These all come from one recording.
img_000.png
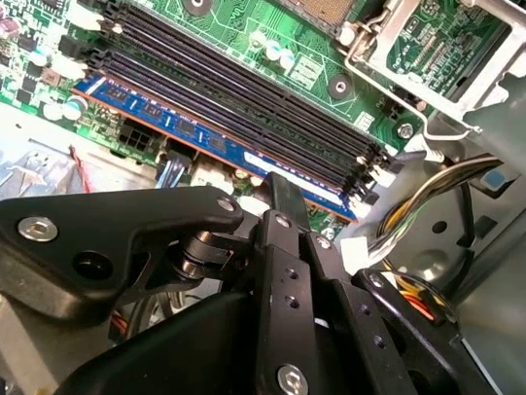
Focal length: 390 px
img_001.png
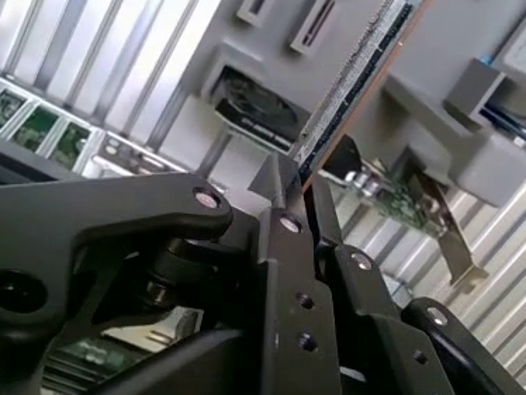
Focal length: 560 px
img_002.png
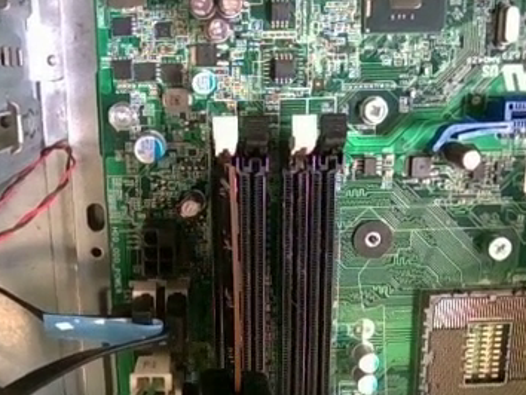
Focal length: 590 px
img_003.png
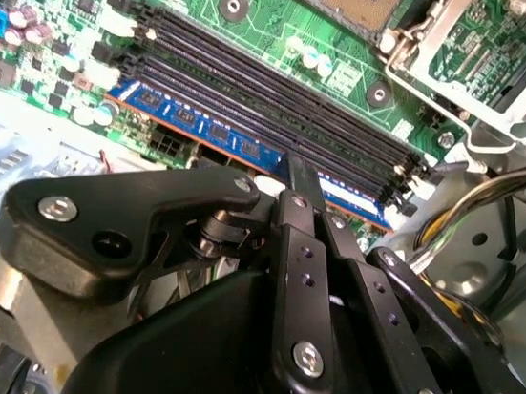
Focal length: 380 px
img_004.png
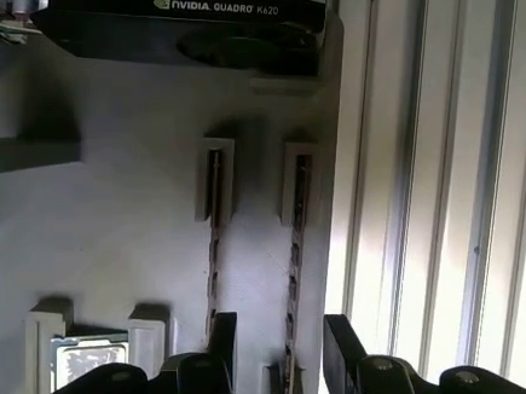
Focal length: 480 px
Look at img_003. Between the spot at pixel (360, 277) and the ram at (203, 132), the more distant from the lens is the ram at (203, 132).
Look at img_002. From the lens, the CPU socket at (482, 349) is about twenty centimetres away.
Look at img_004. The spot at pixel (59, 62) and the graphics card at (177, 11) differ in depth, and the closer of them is the graphics card at (177, 11).
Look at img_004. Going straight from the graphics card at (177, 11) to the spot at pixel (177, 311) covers fourteen centimetres.
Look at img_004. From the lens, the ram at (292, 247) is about twenty-two centimetres away.
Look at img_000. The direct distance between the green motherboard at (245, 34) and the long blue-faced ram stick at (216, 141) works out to five centimetres.
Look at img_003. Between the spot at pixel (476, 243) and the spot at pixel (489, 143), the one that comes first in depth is the spot at pixel (489, 143).
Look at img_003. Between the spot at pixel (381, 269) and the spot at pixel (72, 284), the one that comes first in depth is the spot at pixel (72, 284).
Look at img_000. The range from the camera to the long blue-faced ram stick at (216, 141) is seventeen centimetres.
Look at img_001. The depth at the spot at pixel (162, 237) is ten centimetres.
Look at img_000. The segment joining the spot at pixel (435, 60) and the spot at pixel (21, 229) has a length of nineteen centimetres.
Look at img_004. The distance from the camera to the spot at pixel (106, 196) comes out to twenty-two centimetres.
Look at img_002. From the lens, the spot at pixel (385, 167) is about eighteen centimetres away.
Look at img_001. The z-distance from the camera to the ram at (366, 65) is fourteen centimetres.
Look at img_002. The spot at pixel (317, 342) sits eighteen centimetres from the camera.
